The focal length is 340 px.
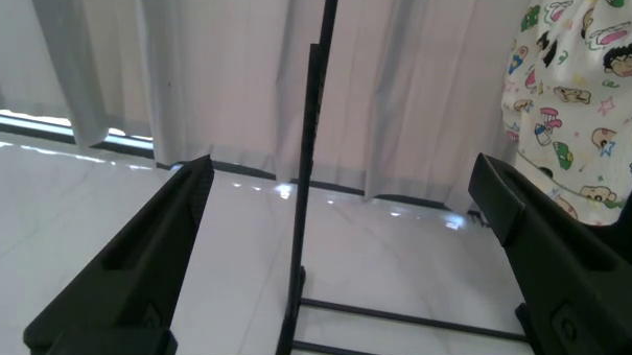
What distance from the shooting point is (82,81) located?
1.42 metres

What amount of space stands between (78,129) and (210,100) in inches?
22.96

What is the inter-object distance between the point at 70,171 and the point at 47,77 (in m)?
0.48

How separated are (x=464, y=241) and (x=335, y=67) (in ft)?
2.85

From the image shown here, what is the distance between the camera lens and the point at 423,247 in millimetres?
1303

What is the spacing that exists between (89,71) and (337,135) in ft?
3.63

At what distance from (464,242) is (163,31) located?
4.773ft

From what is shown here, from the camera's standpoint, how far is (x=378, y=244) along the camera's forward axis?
4.209 feet

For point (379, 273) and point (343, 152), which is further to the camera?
point (343, 152)

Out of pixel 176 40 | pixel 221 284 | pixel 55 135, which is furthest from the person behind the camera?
pixel 55 135

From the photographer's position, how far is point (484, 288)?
1150 millimetres

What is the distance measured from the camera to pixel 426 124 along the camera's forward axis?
1434 mm

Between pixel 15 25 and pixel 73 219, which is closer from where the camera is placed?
pixel 73 219

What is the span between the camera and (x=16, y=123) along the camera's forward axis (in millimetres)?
1621

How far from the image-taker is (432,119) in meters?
1.42

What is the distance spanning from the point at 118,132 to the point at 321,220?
1.08m

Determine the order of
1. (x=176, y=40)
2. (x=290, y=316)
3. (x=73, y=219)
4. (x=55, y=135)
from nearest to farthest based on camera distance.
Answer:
(x=290, y=316) < (x=73, y=219) < (x=176, y=40) < (x=55, y=135)

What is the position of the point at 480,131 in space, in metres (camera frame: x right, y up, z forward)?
(0.673, 0.190, 1.384)

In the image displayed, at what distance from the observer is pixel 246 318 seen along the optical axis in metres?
0.94

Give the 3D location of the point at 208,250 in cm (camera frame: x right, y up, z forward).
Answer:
(-36.3, -24.6, 114.8)

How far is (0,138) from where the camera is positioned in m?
1.57

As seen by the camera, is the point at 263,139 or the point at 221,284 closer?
the point at 221,284

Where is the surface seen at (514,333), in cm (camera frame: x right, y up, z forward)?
(58.9, -46.3, 99.9)
